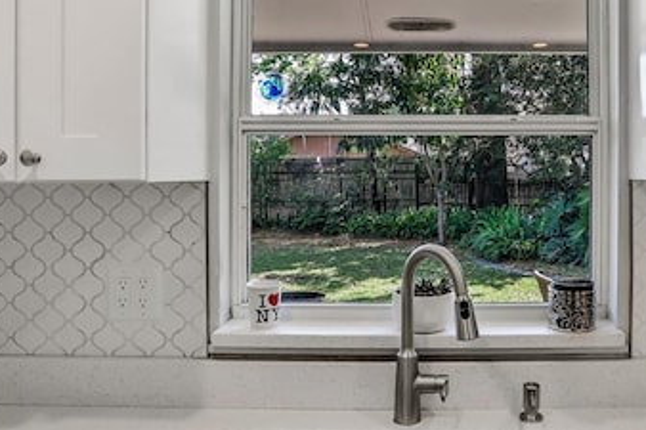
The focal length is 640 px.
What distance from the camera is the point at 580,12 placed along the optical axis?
1590 millimetres

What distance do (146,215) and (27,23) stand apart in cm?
52

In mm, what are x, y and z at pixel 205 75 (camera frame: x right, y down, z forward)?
(-275, -339, 1588)

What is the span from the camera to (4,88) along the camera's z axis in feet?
4.22

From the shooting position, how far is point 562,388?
4.78 ft

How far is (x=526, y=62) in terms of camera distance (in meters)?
1.62

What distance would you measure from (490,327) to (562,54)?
2.44 ft

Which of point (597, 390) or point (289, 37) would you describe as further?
point (289, 37)

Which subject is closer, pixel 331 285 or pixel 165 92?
pixel 165 92

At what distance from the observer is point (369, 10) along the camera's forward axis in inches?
66.9

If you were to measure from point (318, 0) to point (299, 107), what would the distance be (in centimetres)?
30

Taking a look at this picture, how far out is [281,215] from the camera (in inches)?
69.4

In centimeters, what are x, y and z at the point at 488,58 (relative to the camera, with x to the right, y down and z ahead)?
(44, -42, 164)

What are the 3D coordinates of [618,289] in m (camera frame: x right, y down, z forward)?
(0.72, 0.18, 1.48)

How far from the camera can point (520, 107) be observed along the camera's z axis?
162 cm

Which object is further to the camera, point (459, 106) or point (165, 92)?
point (459, 106)

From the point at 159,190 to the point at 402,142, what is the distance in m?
0.62

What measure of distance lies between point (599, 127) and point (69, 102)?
47.4 inches

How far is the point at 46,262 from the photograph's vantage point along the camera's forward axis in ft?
5.53

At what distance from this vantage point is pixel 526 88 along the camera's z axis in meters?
1.61

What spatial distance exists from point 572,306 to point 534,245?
0.25 m
